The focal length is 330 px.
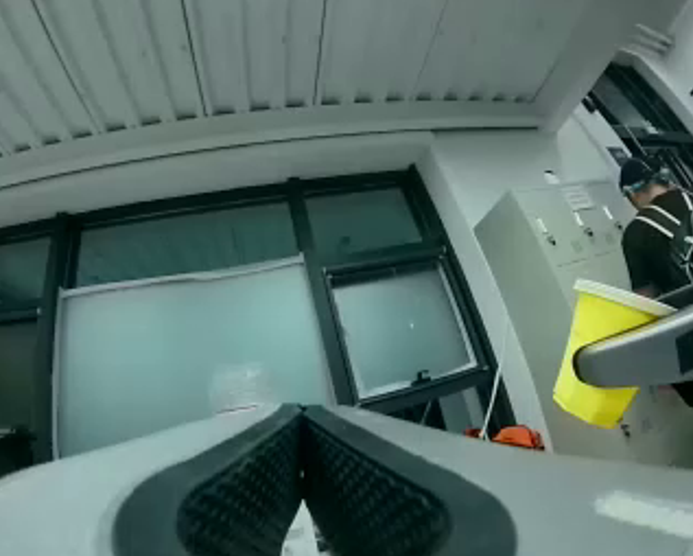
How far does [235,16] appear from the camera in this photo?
4.226 ft

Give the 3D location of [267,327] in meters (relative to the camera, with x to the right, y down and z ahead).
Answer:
(-0.450, 0.291, 1.864)

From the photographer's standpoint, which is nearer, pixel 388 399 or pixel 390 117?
pixel 388 399

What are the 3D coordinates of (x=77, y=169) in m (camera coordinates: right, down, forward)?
(-1.668, -0.660, 1.573)

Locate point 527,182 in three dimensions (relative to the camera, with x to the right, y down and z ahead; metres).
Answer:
(1.328, -0.660, 2.222)

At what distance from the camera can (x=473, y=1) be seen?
1.515 meters

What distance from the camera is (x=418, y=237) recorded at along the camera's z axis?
239.5 centimetres

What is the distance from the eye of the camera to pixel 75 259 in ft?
5.914

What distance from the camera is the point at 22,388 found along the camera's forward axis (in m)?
1.408

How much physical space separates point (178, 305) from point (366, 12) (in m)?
1.999

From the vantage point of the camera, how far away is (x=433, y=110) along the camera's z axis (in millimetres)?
2206

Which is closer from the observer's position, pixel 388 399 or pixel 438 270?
pixel 388 399

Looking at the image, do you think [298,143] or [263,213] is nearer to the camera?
[298,143]

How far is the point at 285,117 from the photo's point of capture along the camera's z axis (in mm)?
1941

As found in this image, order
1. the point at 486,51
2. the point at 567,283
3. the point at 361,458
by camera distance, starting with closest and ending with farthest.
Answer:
the point at 361,458
the point at 567,283
the point at 486,51

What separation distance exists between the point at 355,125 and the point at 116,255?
73.11 inches

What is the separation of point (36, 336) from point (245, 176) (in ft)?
5.713

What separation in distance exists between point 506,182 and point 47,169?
3.088 m

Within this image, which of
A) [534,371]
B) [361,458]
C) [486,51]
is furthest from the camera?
[486,51]

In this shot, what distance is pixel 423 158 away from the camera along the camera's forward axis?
2292 mm

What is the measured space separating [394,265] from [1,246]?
9.649 ft

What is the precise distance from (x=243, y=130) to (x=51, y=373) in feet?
6.206

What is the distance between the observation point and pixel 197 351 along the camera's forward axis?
172.6 cm
